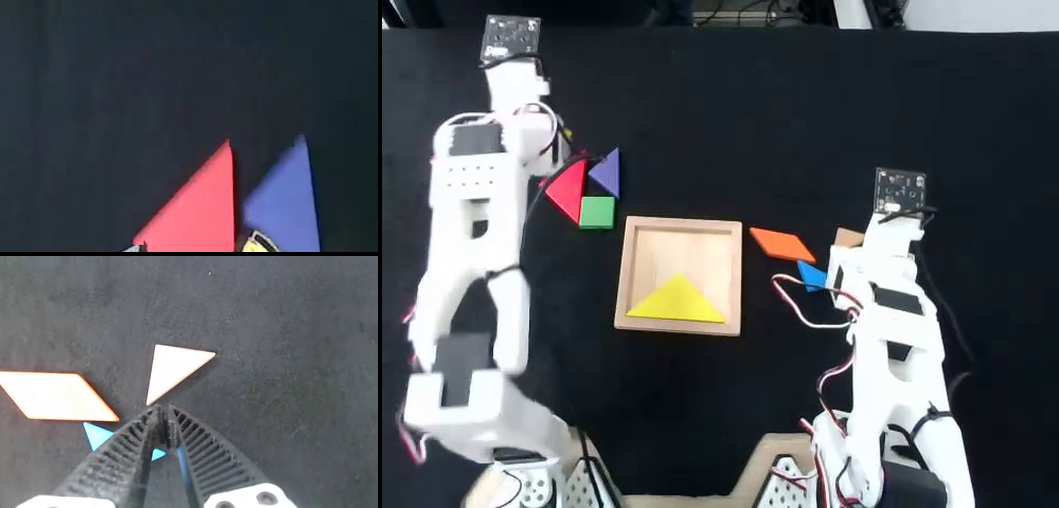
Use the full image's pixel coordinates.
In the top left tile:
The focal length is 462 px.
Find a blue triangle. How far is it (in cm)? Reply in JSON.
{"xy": [287, 207], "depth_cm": 21.6}
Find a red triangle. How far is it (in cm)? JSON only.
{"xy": [196, 236], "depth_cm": 21.7}
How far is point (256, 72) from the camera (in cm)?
23.1
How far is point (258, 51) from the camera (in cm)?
23.3
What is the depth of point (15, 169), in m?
0.229
